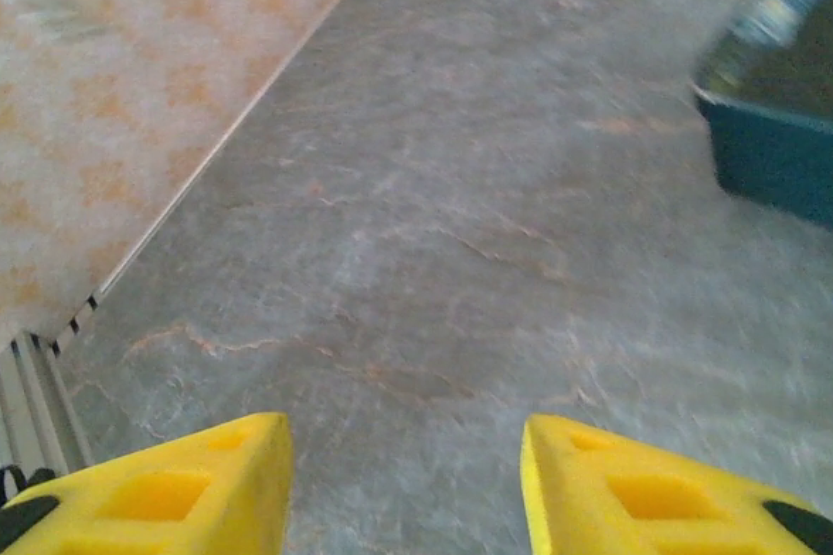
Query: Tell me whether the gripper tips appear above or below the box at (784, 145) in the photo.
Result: below
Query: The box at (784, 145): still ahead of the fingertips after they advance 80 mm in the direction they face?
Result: yep
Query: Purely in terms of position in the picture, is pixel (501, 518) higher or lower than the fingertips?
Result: lower
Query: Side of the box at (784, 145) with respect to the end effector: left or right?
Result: right
